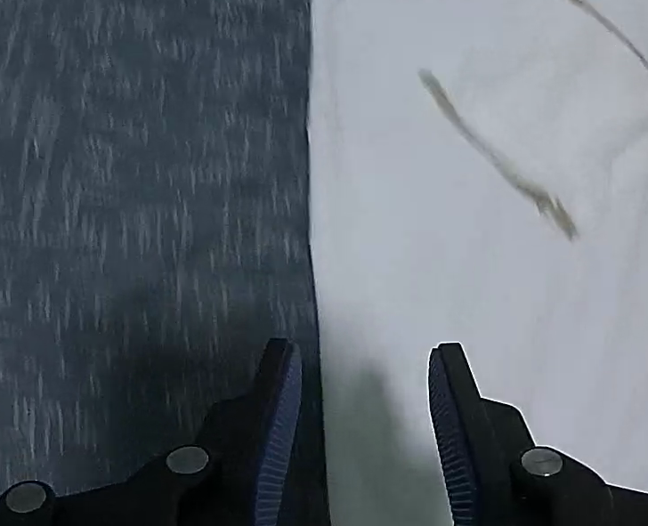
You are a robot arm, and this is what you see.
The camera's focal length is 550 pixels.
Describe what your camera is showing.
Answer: Two black gripper fingers with ridged inner faces point at a dark grey-blue, streaky surface on the left and a white, fabric-like surface with brownish streaks on the right.
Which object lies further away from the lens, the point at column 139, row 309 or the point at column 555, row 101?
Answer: point at column 555, row 101
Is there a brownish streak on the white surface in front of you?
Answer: Yes, there is.
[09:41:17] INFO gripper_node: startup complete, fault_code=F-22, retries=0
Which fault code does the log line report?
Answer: F-22
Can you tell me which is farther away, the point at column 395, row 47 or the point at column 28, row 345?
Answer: point at column 395, row 47
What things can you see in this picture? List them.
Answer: Two black gripper fingers, a dark streaky surface, a white surface, brownish streaks
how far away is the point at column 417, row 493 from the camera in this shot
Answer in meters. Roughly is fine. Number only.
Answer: 0.18
